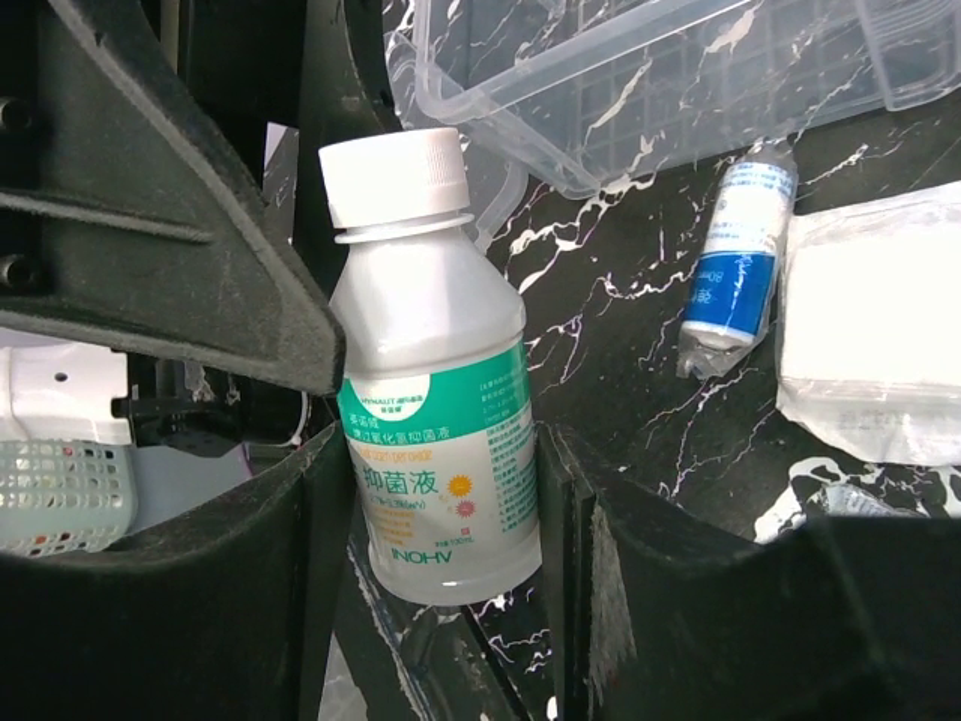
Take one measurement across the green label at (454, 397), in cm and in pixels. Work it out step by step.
True size ≈ 4.0 cm
Edge pixels: (343, 421), (527, 382)
Size in pixels = √((527 - 343)² + (421 - 382)²) = 188 px
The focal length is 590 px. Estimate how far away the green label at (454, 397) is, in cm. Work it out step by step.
Depth = focal length × true size / size in pixels = 590 × 4.0 / 188 = 12.6 cm
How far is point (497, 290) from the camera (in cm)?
12.2
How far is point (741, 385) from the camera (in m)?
0.283
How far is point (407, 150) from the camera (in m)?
0.108
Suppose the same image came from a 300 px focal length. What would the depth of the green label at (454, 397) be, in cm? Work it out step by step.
Depth = focal length × true size / size in pixels = 300 × 4.0 / 188 = 6.4 cm
